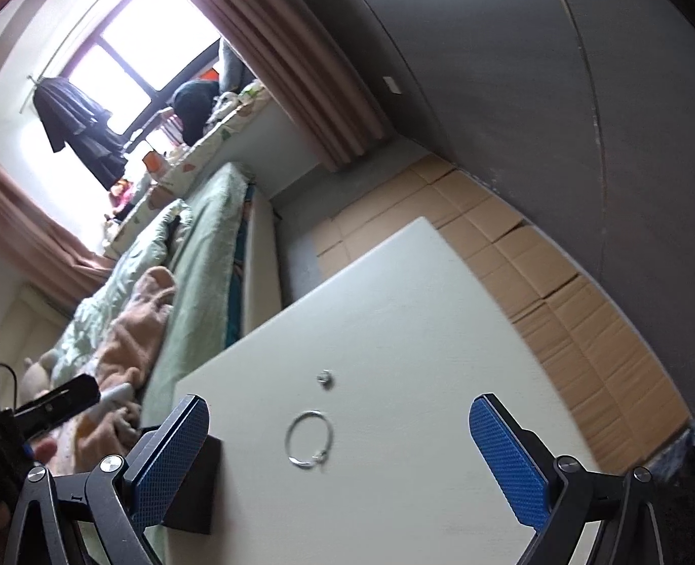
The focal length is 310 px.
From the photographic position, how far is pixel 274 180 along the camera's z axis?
5.645 feet

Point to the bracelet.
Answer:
(310,445)

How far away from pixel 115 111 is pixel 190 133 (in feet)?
3.946

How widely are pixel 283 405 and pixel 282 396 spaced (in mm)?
11

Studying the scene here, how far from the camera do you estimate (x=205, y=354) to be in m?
0.544

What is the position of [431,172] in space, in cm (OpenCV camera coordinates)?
(35.0, -46.3, 121.6)

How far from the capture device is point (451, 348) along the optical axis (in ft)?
0.740

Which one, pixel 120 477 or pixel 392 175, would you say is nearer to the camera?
pixel 120 477

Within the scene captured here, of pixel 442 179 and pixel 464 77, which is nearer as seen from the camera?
pixel 464 77

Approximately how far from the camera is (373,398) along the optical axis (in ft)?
0.781

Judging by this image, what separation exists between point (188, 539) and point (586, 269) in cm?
90.2

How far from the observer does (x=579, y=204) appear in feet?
1.653

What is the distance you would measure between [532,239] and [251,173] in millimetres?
1414

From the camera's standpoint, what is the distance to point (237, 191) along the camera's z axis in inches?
50.11

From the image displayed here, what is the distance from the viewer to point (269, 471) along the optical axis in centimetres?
24.2

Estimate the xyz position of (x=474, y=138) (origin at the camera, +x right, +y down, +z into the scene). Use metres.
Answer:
(0.381, -0.440, 0.818)

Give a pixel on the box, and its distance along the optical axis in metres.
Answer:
(195,487), 0.237 metres

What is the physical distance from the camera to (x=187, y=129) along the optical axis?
1592 mm
